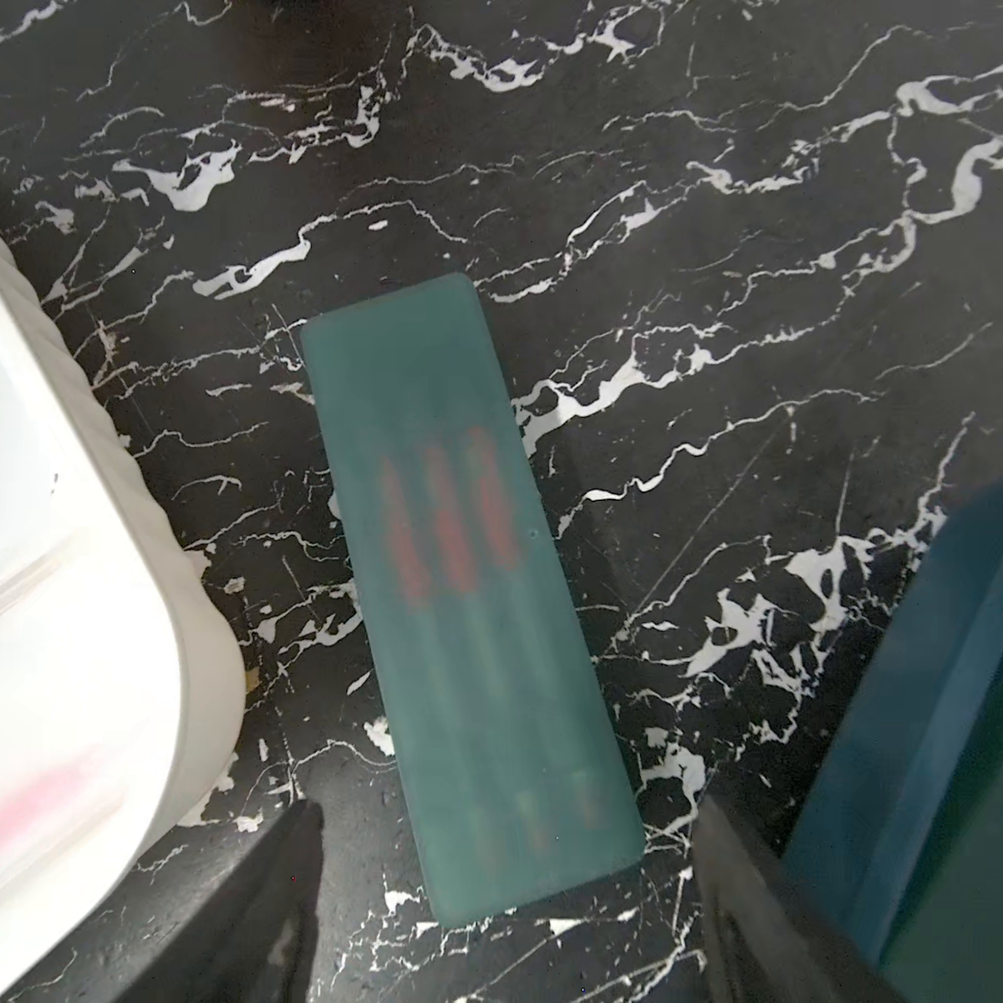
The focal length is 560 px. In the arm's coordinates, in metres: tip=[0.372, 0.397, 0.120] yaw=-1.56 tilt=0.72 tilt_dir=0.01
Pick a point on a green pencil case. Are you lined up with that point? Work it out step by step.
Green pencil case: pixel (517, 791)
Spot straight below the gripper: (511, 756)
Gap right in the picture ≈ 0.003 m
Gap up in the picture ≈ -0.009 m
Picture right, in the arm's axes = (cos(yaw), sin(yaw)) = (cos(-1.56), sin(-1.56)) = (0.011, -1.000)
Picture up, in the arm's axes = (-sin(yaw), cos(yaw)) = (1.000, 0.011)
Move = gap right × picture right + gap up × picture up = 0.003 × (0.011, -1.000) + (-0.009) × (1.000, 0.011) = (-0.009, -0.003) m
Target = tip + move = (0.372, 0.397) + (-0.009, -0.003) = (0.363, 0.394) m
Length of the move = √((-0.009)² + (-0.003)²) = 0.009 m
Lined up (within 0.02 m)? 0.009 < 0.02, so yes
